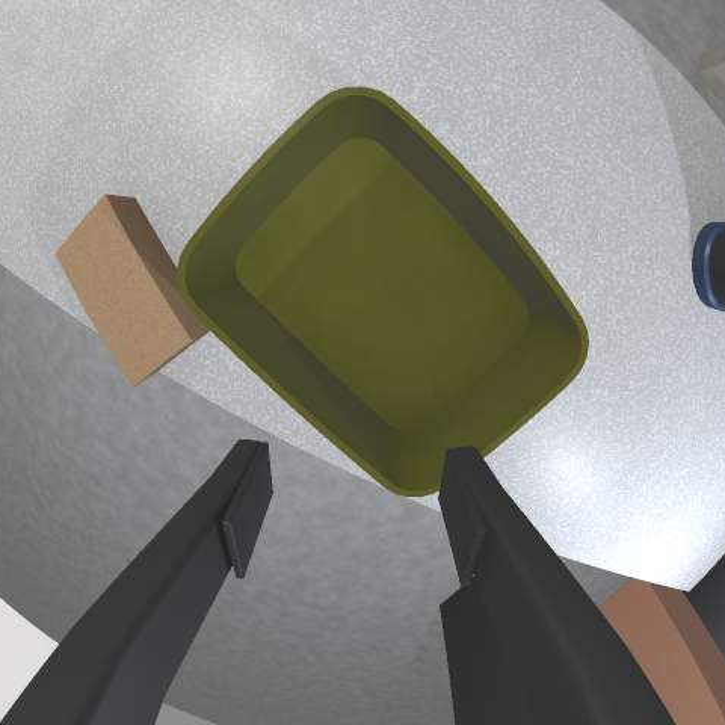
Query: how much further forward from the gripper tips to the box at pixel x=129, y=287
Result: 12.2 centimetres
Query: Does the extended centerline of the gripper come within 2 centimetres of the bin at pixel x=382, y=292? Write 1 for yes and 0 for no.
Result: 0
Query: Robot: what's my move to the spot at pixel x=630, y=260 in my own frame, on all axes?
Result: Right by 23.3 centimetres, up by 8.6 centimetres and forward by 15.6 centimetres
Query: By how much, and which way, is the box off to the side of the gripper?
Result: Left by 16.8 centimetres
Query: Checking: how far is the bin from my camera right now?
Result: 26.4 centimetres
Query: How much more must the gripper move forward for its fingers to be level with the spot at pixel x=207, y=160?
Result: 16.2 centimetres
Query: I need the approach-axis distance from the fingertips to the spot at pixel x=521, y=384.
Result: 10.5 centimetres
